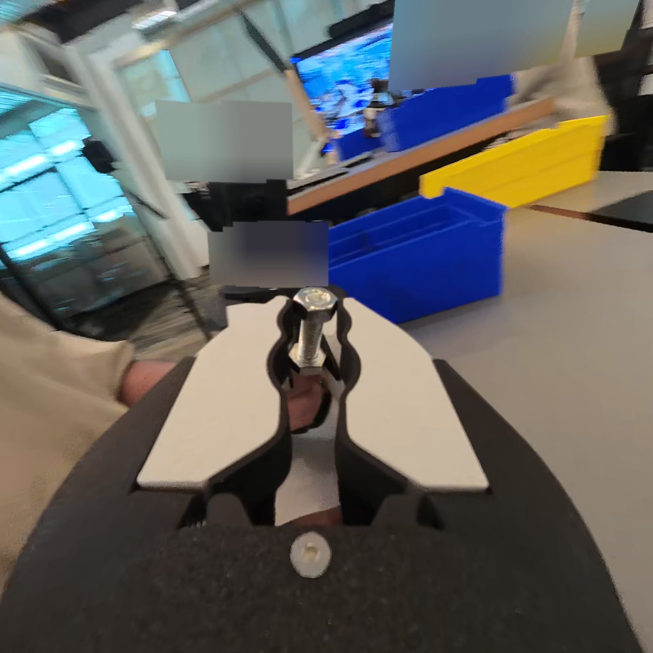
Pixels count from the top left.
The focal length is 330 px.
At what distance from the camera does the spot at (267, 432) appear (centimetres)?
7.2 centimetres

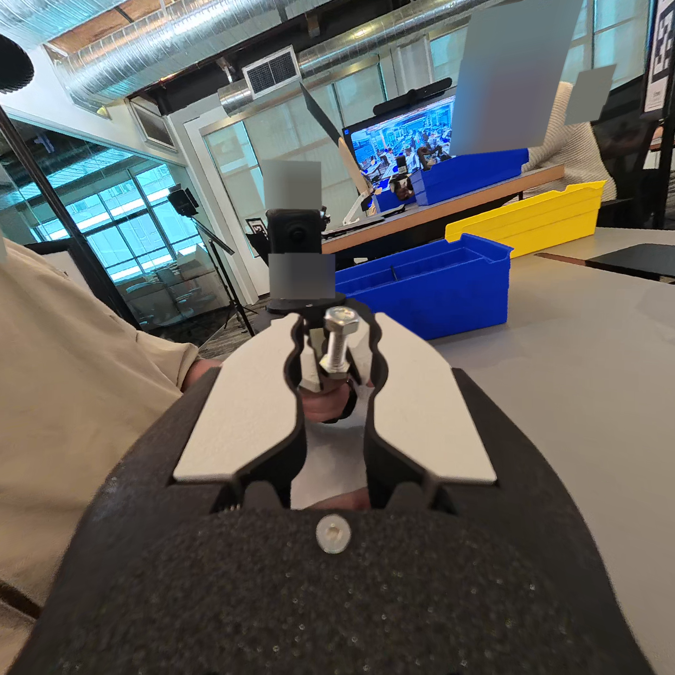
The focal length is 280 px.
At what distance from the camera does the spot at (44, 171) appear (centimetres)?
347.9 centimetres

